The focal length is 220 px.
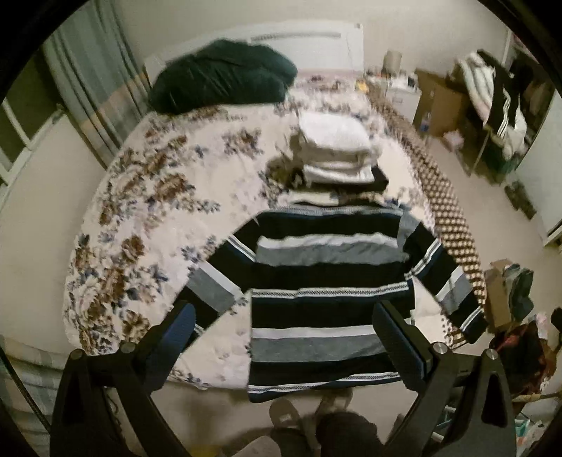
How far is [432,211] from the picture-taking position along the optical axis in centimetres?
61.2

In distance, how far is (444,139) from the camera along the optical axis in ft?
4.891

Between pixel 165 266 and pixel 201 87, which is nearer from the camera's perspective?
pixel 165 266

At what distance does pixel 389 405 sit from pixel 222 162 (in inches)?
52.90

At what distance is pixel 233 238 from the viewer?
627 mm

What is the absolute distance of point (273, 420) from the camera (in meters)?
0.725

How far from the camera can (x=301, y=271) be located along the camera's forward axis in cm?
56.6

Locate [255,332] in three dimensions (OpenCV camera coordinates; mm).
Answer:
(-69, 244, 524)

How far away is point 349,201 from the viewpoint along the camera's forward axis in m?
0.642

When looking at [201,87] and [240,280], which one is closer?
[240,280]

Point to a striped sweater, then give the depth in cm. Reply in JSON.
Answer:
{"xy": [323, 285], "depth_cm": 54.4}

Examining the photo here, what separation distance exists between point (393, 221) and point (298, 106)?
828 mm

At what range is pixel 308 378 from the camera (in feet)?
1.517

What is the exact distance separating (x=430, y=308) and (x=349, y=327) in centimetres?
26.0

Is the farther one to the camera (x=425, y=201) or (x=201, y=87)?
(x=201, y=87)

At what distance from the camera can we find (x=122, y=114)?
1.086 metres

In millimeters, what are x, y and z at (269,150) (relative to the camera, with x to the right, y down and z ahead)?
(-47, -341, 789)

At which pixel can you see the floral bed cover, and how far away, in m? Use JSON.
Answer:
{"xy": [140, 218], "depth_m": 0.723}

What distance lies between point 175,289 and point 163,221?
0.876 feet
